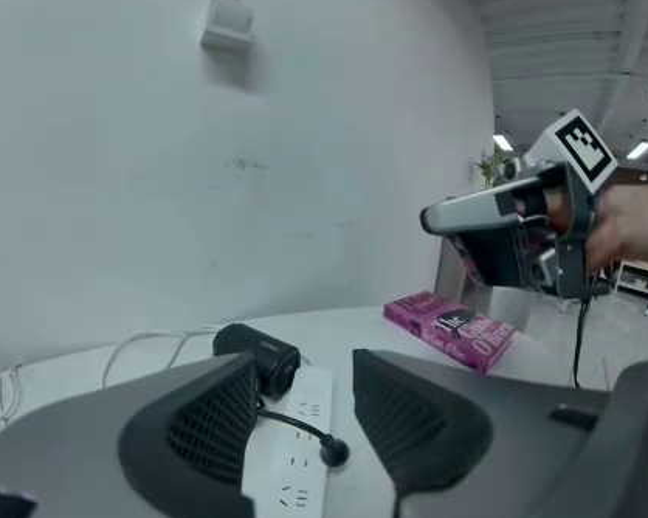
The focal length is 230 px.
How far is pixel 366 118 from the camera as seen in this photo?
1.893 ft

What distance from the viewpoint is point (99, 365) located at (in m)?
0.262

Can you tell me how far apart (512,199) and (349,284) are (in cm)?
55.0

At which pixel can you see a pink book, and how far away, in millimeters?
(451, 323), 441 millimeters

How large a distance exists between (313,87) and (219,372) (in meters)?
0.571

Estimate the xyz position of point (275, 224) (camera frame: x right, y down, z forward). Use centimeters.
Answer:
(-10.2, -7.3, 47.9)

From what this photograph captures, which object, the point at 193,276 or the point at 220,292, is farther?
the point at 220,292

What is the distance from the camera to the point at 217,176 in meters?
0.378

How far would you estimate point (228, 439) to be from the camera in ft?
0.234

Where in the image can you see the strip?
(292,466)

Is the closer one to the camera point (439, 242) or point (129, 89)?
point (129, 89)

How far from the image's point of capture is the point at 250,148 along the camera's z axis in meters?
0.402

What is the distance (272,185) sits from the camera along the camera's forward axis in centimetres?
45.2

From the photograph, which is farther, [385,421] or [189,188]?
[189,188]

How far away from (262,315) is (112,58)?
0.577m

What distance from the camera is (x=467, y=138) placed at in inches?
42.80

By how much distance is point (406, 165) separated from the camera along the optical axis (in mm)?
744

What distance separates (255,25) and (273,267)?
20.41 inches

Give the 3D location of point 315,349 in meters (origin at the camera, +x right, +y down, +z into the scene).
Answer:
(-0.013, 0.162, 0.406)
